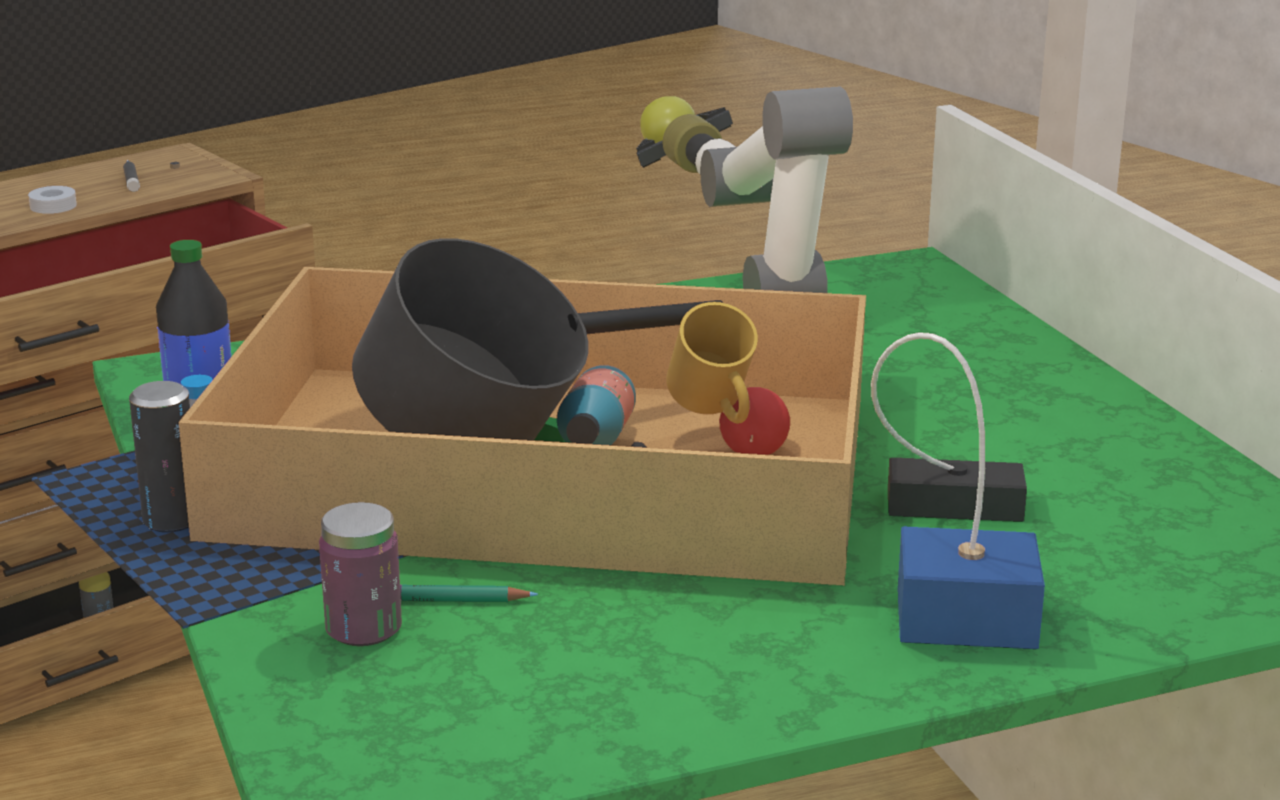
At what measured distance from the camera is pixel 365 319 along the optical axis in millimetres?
2198

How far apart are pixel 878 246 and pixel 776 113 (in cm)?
262.6

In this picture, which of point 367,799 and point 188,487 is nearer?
point 367,799

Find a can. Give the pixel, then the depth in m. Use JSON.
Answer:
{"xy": [160, 453], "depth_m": 1.854}

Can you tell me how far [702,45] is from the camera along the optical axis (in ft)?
20.71

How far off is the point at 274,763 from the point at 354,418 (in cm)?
61.5

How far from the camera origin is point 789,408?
2.14 meters

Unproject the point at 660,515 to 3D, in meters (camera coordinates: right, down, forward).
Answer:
(0.018, 0.102, 1.801)

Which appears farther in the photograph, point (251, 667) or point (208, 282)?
point (208, 282)

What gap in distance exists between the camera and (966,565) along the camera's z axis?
1.71 m

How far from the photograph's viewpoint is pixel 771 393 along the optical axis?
201.3cm

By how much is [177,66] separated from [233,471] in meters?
3.75

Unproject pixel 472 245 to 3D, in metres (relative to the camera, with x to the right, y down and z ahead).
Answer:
(-0.163, -0.151, 1.990)

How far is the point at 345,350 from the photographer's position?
2.22 meters

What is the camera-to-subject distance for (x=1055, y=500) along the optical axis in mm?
1962

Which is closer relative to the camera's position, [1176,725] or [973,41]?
[1176,725]

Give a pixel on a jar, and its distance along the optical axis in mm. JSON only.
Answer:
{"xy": [360, 574], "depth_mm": 1679}

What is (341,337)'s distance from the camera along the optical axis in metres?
2.21

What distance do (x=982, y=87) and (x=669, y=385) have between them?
3.97 m
